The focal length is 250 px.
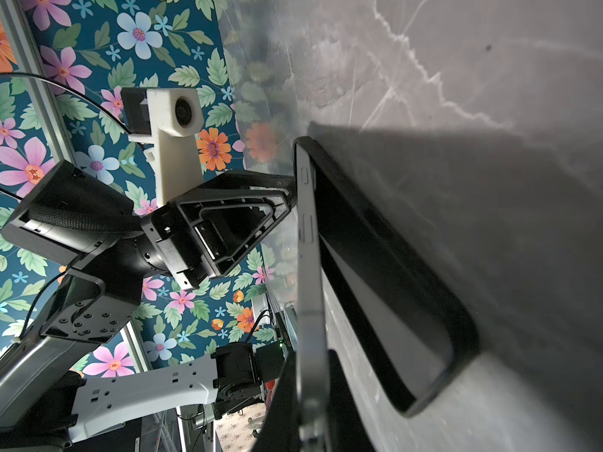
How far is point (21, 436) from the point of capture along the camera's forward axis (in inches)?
12.98

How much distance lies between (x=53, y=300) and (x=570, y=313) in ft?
1.19

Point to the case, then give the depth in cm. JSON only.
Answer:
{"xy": [402, 297], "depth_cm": 9.8}

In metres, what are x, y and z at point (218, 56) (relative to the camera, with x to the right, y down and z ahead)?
(-0.213, -0.409, 0.647)

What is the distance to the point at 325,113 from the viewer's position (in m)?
0.14

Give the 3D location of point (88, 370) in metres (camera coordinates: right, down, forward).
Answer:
(-0.603, 0.382, 0.749)

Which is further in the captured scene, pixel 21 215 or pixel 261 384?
pixel 261 384

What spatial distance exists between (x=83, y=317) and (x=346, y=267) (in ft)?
0.84

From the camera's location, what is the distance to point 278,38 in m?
0.19

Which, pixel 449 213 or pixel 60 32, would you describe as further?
pixel 60 32

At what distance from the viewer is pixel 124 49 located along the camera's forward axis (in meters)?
0.59

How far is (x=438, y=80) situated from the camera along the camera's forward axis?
7.0 centimetres

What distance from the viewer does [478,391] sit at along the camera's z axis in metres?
0.08

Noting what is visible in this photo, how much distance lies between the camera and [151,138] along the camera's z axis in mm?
186

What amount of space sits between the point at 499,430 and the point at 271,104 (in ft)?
0.89

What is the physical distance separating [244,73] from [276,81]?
189mm

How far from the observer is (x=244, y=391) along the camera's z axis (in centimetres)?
47.8

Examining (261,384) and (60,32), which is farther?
(60,32)
